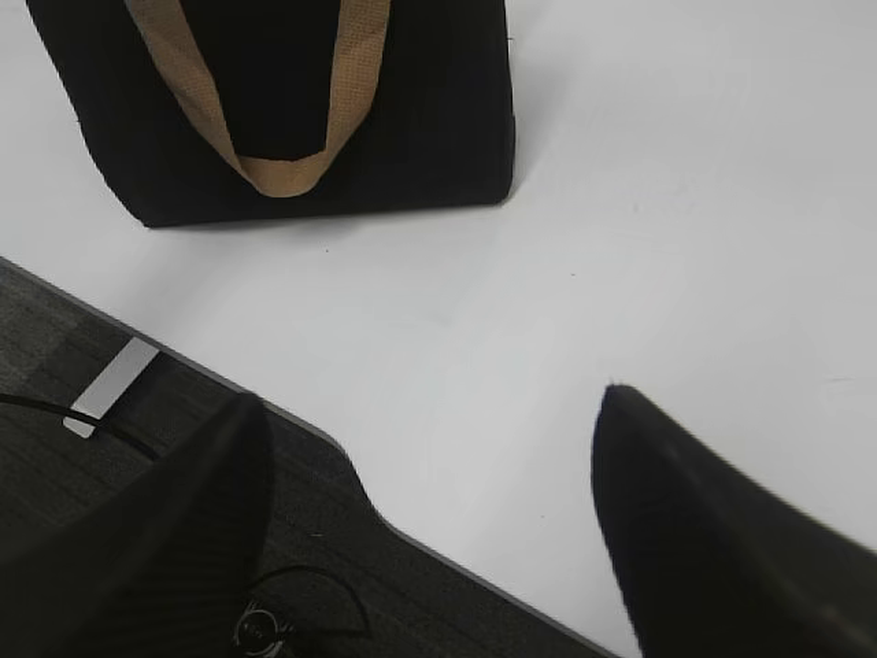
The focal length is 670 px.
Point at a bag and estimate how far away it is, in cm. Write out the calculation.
Location: (411, 124)
Endpoints: (76, 113), (513, 113)
Apparent size = 513 - 76 = 437 px
Physical size ≈ 23.5 cm
Depth = focal length * physical size / apparent size = 670 * 23.5 / 437 = 36.0 cm
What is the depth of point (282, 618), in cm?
97.6
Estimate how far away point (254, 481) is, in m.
0.108
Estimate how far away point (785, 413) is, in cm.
33.2
